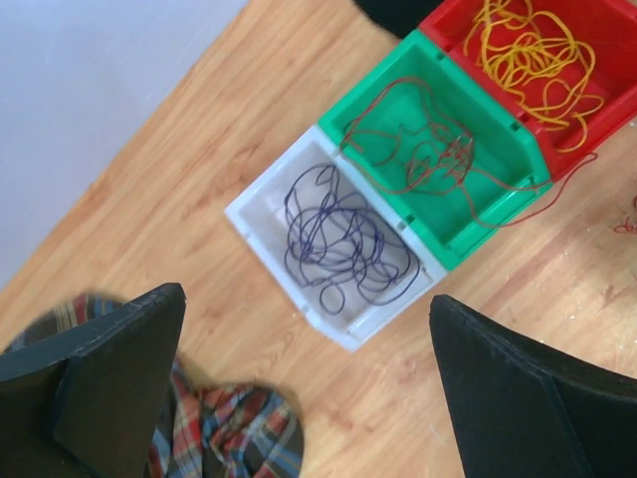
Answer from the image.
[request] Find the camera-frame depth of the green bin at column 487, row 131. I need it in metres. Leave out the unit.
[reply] 0.391
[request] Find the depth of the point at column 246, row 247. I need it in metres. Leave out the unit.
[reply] 0.489
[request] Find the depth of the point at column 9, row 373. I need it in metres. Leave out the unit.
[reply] 0.068
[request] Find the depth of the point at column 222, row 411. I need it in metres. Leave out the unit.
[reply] 0.443
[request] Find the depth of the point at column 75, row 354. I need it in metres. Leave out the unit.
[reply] 0.083
